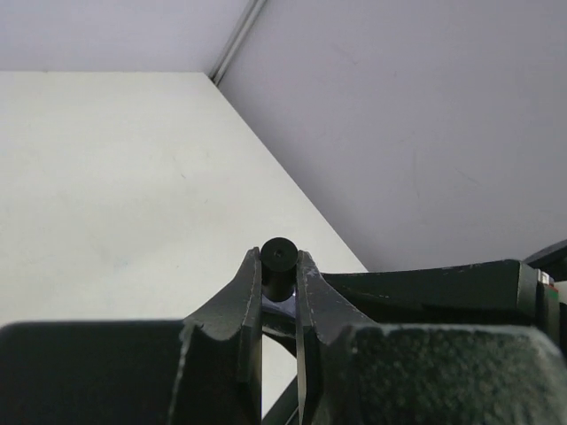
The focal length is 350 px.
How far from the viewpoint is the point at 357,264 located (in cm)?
85.1

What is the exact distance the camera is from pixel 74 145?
57.5 centimetres

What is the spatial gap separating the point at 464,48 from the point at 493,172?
247 millimetres

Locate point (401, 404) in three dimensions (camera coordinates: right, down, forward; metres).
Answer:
(0.010, 0.016, 0.030)

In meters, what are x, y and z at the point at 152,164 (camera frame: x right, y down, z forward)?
(-0.250, -0.101, 0.653)

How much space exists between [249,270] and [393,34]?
2.464 ft

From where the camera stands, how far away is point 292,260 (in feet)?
0.436

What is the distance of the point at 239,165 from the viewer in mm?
802

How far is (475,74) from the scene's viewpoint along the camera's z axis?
2.155 feet

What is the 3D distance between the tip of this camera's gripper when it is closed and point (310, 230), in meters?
0.671

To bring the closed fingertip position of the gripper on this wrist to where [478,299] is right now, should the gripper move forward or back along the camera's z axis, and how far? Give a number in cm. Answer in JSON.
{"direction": "back", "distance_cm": 1.8}

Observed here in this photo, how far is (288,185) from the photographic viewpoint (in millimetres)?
867

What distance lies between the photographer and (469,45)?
2.127 feet

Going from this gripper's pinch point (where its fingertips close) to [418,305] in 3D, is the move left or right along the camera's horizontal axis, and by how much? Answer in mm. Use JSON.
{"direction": "right", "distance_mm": 58}

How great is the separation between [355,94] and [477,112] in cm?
25.6

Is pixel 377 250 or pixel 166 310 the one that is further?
pixel 377 250

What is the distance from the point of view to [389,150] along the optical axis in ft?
2.600

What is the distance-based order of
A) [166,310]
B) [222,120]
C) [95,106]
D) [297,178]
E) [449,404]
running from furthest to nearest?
[297,178], [222,120], [95,106], [166,310], [449,404]

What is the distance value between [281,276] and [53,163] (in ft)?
1.805

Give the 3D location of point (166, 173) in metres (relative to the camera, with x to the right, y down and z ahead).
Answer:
(-0.226, -0.083, 0.658)

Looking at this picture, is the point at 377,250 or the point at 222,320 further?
the point at 377,250

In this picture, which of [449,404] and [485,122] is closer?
[449,404]

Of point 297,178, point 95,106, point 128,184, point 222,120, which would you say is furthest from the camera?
point 297,178

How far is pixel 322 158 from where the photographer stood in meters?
0.889

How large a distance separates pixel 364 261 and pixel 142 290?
58.6cm

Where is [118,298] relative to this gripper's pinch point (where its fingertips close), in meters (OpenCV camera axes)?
(-0.231, 0.095, 0.331)

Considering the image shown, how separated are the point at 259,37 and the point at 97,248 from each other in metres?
0.658
